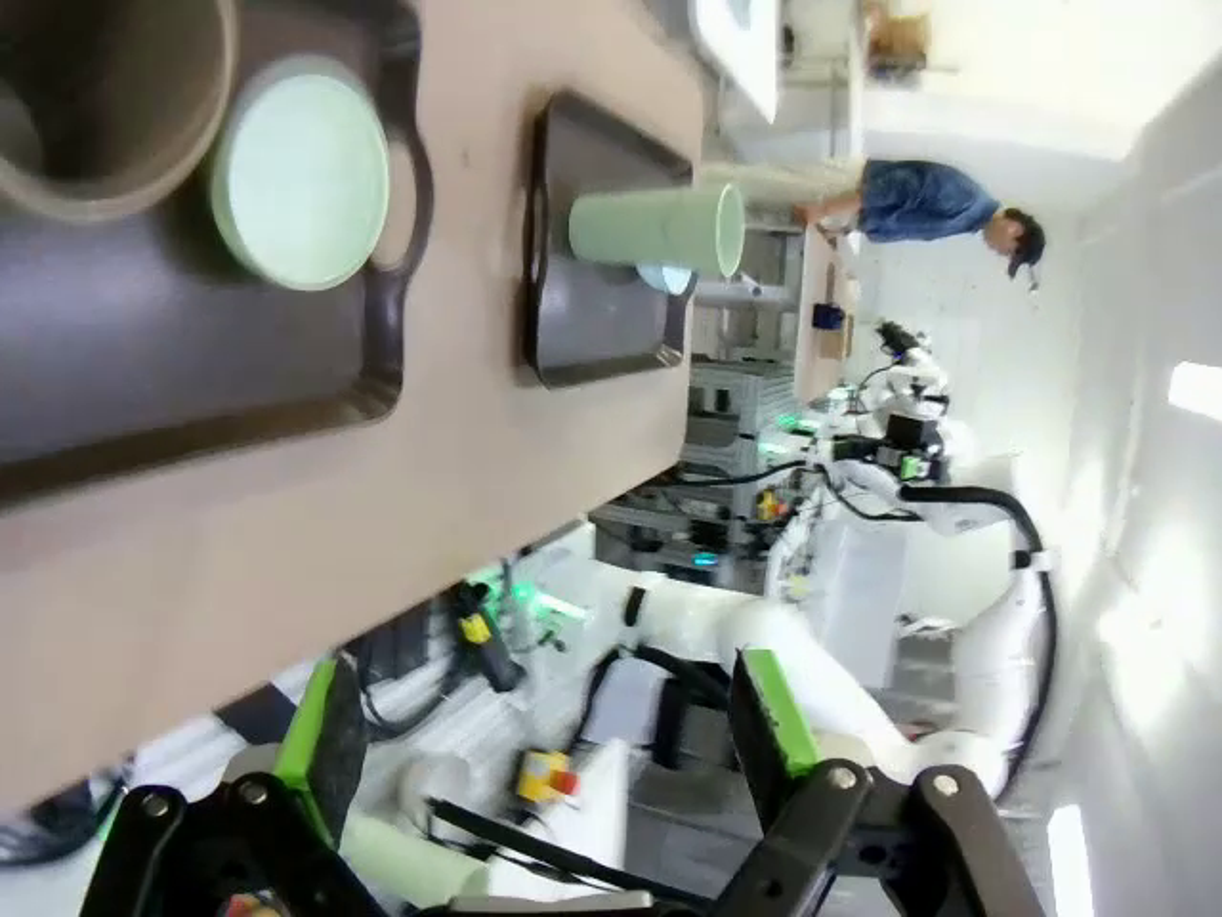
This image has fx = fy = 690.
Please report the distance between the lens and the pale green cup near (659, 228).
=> approx. 60.9 centimetres
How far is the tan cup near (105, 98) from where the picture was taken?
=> approx. 18.7 centimetres
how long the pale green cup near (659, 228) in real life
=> approx. 17.7 centimetres
